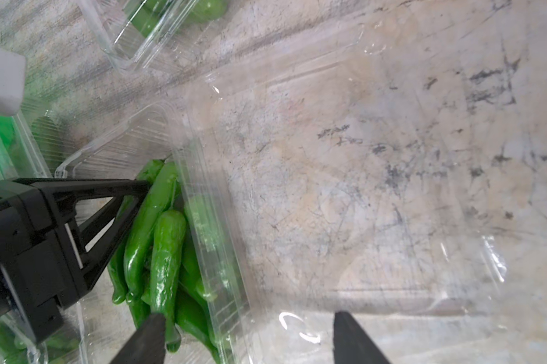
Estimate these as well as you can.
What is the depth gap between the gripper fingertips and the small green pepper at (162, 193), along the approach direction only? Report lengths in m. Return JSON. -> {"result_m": 0.117}
